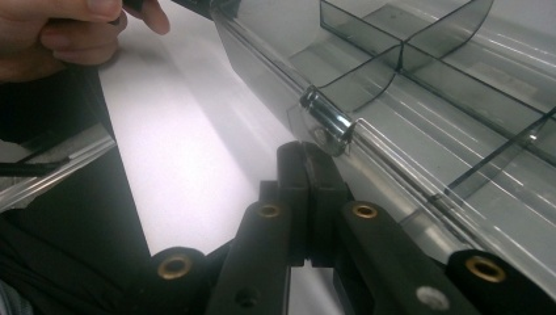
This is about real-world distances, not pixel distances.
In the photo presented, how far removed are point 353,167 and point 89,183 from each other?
0.872 feet

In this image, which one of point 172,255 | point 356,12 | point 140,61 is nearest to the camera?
point 172,255

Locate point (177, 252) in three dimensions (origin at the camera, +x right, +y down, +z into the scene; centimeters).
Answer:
(-2.1, 2.0, 6.1)

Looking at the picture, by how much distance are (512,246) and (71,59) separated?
26.0 centimetres

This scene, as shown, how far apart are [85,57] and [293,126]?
172 millimetres

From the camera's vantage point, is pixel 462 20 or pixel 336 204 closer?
pixel 336 204

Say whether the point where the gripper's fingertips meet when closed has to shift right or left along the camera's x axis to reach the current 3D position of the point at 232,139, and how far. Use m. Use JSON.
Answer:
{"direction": "left", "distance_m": 0.031}

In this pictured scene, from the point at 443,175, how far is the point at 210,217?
95mm

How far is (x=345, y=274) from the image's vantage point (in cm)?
6.8

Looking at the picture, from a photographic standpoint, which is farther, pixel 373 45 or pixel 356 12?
pixel 356 12

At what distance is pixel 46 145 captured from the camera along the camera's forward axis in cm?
128.6

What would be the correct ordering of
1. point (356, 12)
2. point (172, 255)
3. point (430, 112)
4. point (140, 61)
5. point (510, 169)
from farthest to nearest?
point (140, 61), point (356, 12), point (430, 112), point (510, 169), point (172, 255)

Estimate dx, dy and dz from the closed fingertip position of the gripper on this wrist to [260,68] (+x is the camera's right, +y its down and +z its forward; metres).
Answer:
(-0.016, -0.044, 0.001)

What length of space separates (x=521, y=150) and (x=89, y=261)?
28.1 cm

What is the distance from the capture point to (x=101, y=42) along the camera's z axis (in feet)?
0.628

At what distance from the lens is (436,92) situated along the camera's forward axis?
5.22 inches

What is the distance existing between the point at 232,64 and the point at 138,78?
3.12 inches

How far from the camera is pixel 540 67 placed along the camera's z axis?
0.131 metres

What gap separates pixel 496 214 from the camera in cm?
9.7

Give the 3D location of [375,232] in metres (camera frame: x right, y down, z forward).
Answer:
(0.022, 0.017, 0.063)

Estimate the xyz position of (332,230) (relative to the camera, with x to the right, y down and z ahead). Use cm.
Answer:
(1.5, 1.9, 7.7)

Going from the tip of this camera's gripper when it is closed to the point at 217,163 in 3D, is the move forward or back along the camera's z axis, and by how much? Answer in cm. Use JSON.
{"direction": "forward", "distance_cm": 2.4}

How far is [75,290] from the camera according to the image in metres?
0.214

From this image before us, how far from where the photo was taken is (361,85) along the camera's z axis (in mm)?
137

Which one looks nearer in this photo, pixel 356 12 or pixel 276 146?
pixel 276 146

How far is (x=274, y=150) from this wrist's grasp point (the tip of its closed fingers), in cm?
2.7

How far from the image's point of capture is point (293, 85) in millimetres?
92
